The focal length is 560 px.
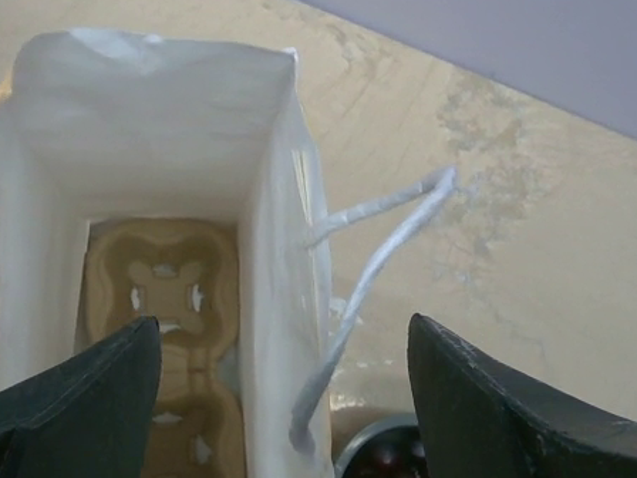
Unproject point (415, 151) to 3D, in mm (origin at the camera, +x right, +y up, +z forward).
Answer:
(87, 78, 511)

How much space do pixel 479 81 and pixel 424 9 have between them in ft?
0.31

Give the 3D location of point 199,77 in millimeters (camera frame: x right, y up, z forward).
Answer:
(-46, 62, 215)

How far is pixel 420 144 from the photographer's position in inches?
20.22

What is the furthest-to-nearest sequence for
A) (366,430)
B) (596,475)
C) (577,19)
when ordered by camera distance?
(577,19), (366,430), (596,475)

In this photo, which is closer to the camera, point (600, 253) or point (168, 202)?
point (168, 202)

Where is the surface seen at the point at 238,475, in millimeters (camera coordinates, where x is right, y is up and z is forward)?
(-59, -173, 398)

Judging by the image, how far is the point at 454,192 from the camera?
50.8 cm

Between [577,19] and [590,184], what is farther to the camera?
[590,184]

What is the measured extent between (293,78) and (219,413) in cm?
27.2

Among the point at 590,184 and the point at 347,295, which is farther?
the point at 590,184

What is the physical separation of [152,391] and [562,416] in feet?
0.31

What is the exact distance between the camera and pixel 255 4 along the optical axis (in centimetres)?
51.3

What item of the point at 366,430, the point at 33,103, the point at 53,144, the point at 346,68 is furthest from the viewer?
the point at 346,68

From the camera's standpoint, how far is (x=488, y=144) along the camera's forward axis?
52.9 centimetres

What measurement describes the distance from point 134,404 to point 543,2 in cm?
45.4

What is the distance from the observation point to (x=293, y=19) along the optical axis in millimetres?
517

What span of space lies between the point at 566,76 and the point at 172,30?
0.35 m

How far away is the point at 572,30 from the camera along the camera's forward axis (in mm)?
468

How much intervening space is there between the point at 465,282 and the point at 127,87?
0.35m

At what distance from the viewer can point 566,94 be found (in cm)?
53.7

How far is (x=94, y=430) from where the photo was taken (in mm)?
93

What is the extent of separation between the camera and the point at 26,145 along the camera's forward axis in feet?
0.75
